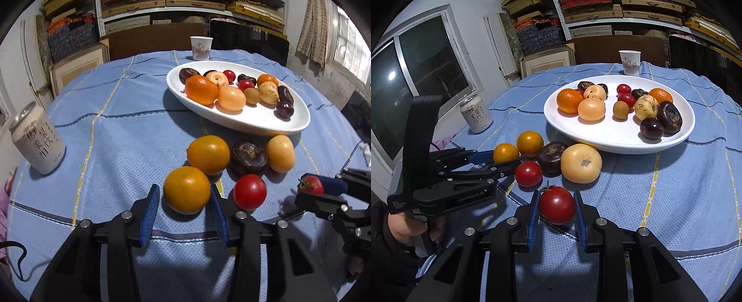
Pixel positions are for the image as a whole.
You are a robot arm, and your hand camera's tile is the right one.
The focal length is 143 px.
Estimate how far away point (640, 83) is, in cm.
24.7
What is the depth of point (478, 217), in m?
0.15
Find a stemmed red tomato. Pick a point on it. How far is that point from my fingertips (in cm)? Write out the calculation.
Where the fingertips would meet: at (558, 198), depth ≈ 12.9 cm
Stemmed red tomato: at (556, 205), depth ≈ 10.2 cm
Forward = object depth − fingertip depth = 10.2 − 12.9 = -2.7 cm
Right of the fingertips ≈ -0.2 cm
Down from the fingertips ≈ -0.2 cm
Total distance = √(forward² + right² + down²) = √((-2.7)² + (-0.2)² + (-0.2)²) = 2.7 cm
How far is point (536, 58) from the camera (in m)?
1.21
